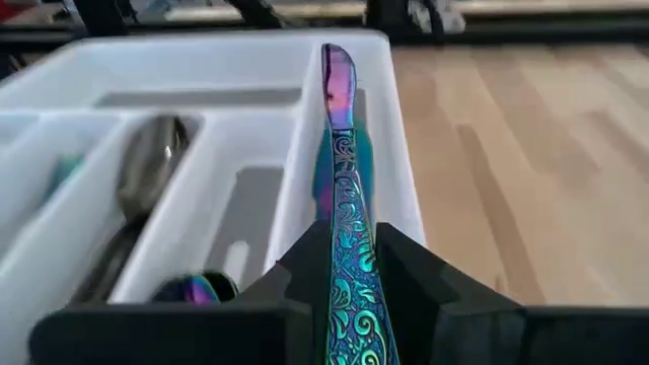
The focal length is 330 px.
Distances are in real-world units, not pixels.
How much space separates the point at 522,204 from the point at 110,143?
0.262 metres

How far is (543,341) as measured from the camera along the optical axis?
0.036 meters

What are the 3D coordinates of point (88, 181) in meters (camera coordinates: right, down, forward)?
(-0.137, -0.001, 0.192)

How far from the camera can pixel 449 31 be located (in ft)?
1.199

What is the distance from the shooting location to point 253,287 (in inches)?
2.55

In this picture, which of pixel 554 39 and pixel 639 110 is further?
pixel 554 39

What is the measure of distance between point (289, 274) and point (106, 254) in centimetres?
15.9

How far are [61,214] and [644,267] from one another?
0.304 meters

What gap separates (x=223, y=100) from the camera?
0.309 meters

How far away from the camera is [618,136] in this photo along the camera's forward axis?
24.0 centimetres

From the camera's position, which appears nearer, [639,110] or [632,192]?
[632,192]

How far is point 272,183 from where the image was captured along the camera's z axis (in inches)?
8.84

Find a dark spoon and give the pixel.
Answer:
(142, 172)

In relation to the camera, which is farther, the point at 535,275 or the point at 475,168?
the point at 475,168

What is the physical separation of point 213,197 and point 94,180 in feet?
0.230

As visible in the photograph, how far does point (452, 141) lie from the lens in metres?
0.250

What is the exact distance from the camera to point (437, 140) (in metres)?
0.251

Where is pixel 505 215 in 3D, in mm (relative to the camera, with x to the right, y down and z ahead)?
(110, 19, 195)
